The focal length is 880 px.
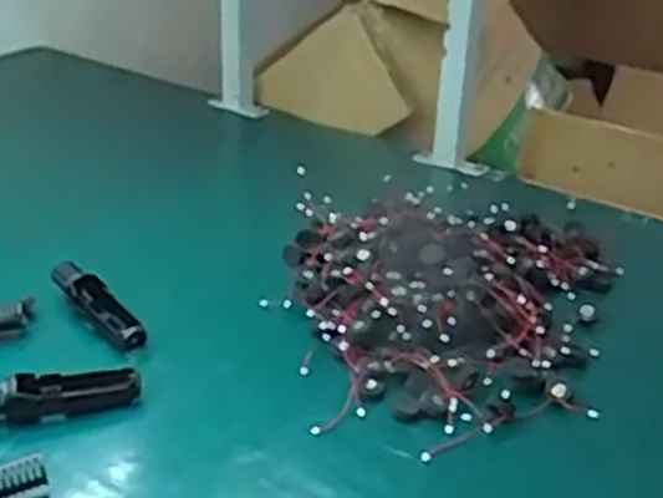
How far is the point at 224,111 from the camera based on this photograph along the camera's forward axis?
120.8 centimetres

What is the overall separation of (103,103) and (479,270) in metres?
0.735

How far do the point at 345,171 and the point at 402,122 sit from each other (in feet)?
0.327

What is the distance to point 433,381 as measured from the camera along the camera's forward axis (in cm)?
65.6

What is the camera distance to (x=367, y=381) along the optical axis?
65.9cm

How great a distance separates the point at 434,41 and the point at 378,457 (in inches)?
23.60

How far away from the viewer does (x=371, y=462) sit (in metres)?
0.592

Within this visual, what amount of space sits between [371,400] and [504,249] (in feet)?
0.667

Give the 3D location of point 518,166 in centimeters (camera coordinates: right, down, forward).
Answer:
(25.0, -11.1, 117.7)

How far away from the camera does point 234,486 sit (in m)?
0.574

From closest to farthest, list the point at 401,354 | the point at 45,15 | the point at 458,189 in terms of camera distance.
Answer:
the point at 401,354
the point at 458,189
the point at 45,15

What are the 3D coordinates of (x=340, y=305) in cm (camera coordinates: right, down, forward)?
(0.7, 4.5, 69.9)

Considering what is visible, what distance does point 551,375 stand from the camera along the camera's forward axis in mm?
669

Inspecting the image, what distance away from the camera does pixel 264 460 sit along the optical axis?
59.8 centimetres

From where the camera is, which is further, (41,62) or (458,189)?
(41,62)

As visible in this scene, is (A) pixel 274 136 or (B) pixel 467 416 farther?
(A) pixel 274 136

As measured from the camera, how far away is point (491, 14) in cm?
133.8

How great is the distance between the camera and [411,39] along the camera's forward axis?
3.512ft

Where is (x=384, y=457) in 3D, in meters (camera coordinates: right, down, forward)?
(0.036, 0.141, 0.598)

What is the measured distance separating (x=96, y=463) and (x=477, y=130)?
2.815 ft

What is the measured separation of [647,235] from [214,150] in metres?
0.552

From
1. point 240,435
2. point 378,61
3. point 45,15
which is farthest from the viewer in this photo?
point 45,15

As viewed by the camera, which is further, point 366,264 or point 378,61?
point 378,61
